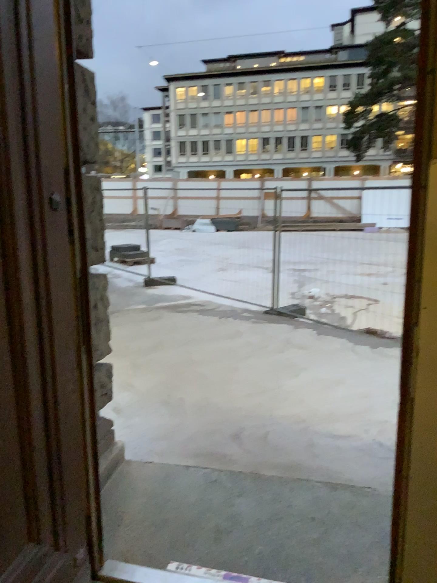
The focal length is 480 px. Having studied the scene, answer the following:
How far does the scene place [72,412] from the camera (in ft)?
5.46

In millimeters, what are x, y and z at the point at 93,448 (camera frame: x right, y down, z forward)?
(-471, 620, 1833)

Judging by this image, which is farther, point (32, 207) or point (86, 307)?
point (86, 307)

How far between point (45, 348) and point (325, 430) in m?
2.23

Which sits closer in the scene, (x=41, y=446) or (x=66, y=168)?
(x=41, y=446)

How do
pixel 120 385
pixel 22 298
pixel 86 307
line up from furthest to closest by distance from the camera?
pixel 120 385
pixel 86 307
pixel 22 298

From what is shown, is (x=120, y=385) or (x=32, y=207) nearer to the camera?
(x=32, y=207)

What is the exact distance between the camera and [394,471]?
1606mm

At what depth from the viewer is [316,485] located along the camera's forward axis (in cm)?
251

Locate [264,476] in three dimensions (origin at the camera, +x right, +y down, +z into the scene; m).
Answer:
(0.25, 1.02, 2.59)

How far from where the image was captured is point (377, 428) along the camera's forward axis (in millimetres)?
3180

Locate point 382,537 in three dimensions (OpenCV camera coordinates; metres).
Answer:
(0.71, 1.09, 2.09)

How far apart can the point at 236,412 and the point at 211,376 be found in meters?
0.87

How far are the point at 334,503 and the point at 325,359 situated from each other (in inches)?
97.4

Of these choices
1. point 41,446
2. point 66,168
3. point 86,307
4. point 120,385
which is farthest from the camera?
point 120,385

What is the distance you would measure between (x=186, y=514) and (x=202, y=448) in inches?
25.5

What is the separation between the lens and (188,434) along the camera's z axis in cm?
310

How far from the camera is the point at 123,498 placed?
2.39 meters

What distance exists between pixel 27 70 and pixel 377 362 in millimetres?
4117

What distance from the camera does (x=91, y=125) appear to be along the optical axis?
2.29m

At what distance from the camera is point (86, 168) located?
217 cm

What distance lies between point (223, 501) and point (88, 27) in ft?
7.45

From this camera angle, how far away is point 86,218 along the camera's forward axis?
219cm
